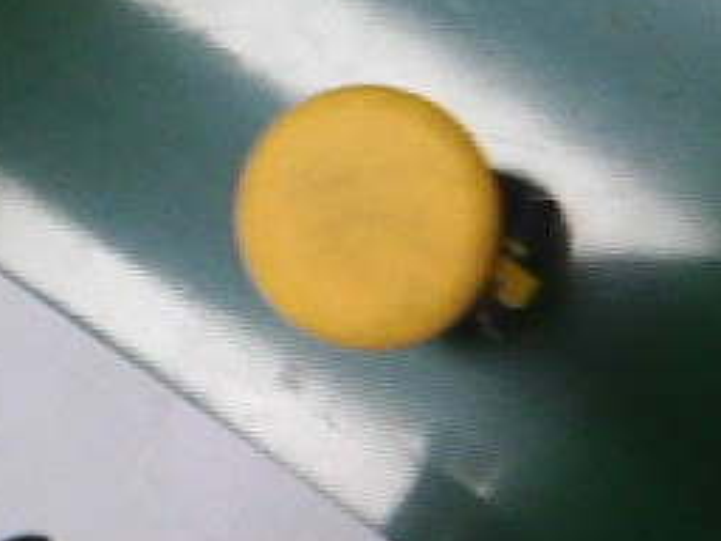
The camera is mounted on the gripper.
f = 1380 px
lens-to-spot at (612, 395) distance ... 258 millimeters
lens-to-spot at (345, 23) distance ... 271 millimeters
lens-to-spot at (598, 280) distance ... 259 millimeters
